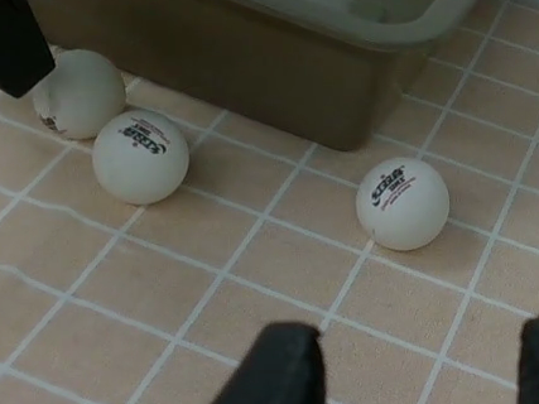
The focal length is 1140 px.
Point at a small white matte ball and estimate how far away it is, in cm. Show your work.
Pixel: (80, 96)
Edge pixels: (47, 126), (110, 63)
Apparent size = √((110 − 47)² + (126 − 63)²) = 89 px
Physical size ≈ 3.9 cm
Depth = focal length × physical size / apparent size = 1140 × 3.9 / 89 = 50.0 cm
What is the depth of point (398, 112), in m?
0.58
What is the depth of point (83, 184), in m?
0.50
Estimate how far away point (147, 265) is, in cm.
46.9
